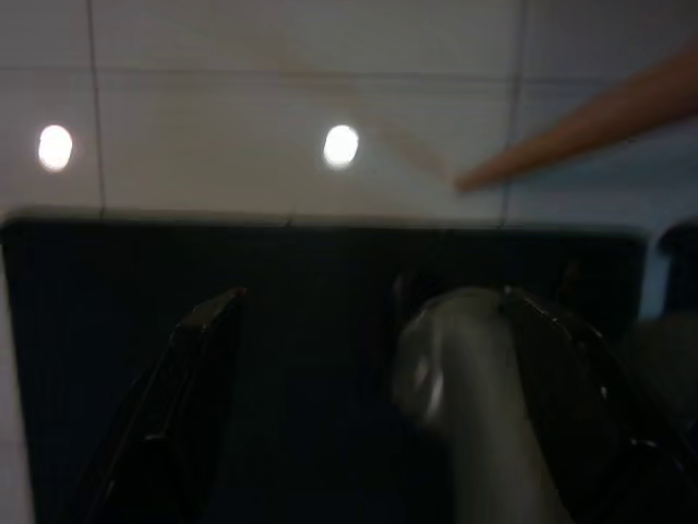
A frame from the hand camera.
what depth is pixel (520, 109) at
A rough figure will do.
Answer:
Somewhere near 23 inches.
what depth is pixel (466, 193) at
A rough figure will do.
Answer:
Somewhere near 24 inches.
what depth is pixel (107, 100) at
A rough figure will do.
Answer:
Somewhere near 24 inches.
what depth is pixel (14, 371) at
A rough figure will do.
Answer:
Somewhere near 25 inches.
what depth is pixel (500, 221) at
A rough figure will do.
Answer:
Somewhere near 24 inches.
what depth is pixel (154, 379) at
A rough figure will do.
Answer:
Somewhere near 3 inches.
